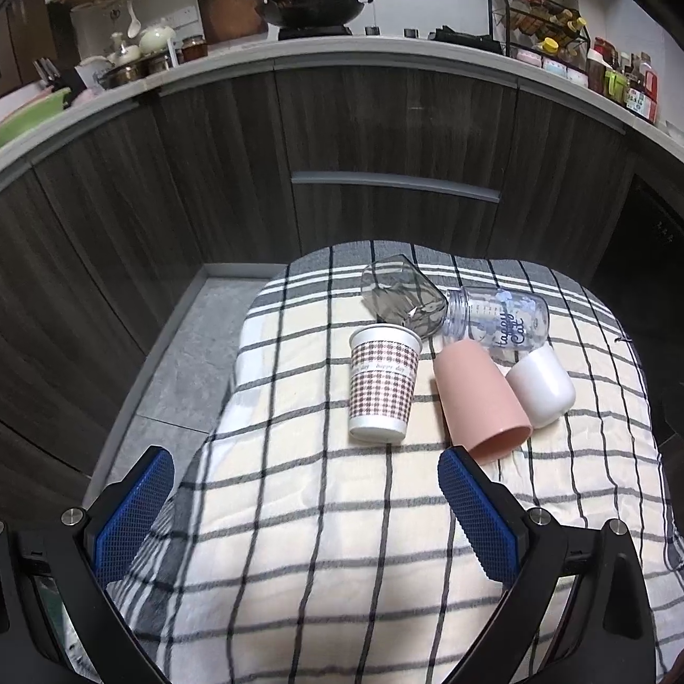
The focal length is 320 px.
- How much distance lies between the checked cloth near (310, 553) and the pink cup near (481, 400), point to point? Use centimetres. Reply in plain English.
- About 19.3 cm, straight-line.
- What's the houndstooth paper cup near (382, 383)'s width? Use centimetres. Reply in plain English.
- About 5.8 cm across.
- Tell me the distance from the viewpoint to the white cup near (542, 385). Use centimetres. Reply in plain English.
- 24.8 cm.
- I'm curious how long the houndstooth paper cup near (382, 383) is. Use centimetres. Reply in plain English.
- Maybe 10.8 cm.
